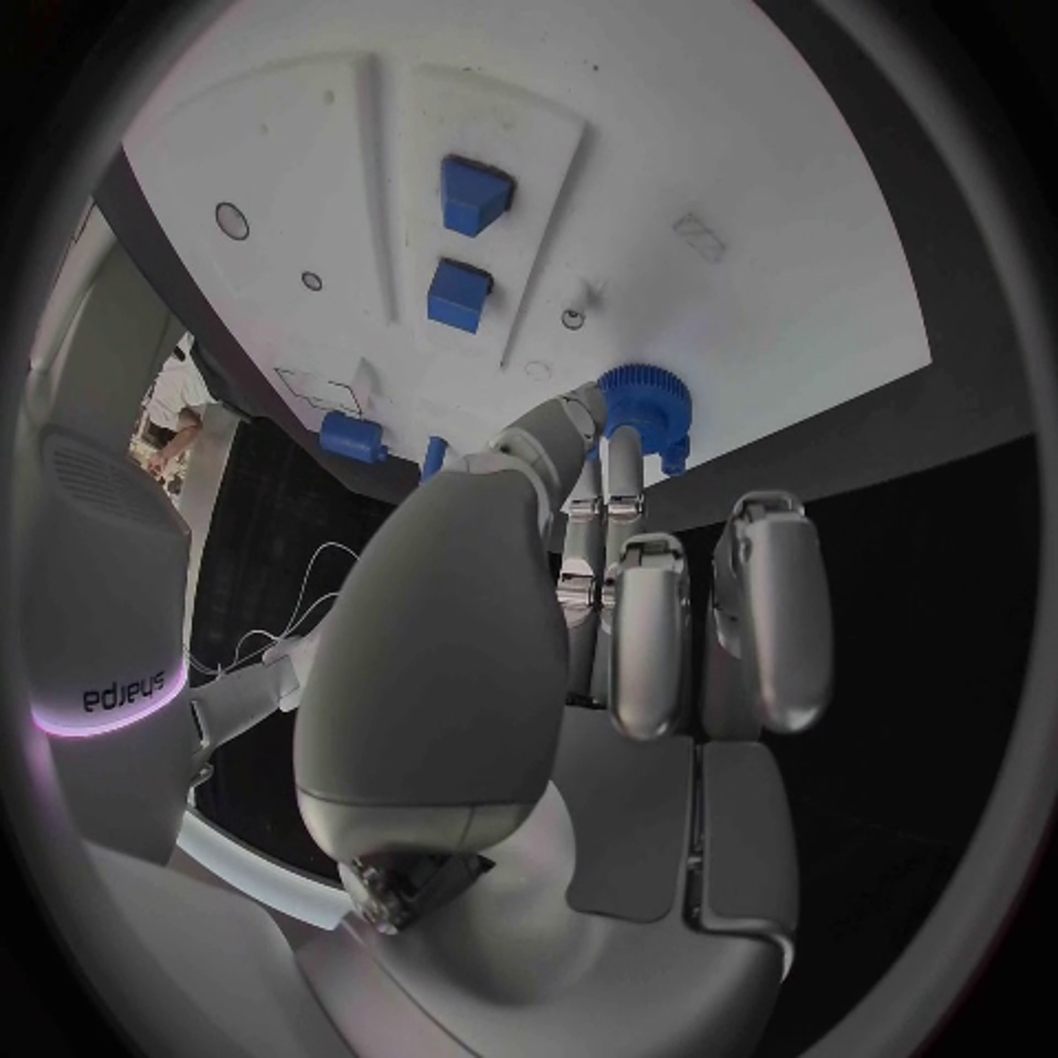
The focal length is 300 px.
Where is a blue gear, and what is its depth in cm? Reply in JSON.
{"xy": [655, 402], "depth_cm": 14.3}
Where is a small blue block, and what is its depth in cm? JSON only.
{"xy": [457, 296], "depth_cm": 9.8}
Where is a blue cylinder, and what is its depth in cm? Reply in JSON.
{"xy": [342, 435], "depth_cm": 25.4}
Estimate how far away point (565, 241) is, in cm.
9.0
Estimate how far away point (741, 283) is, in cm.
8.2
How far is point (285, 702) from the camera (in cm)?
43.3
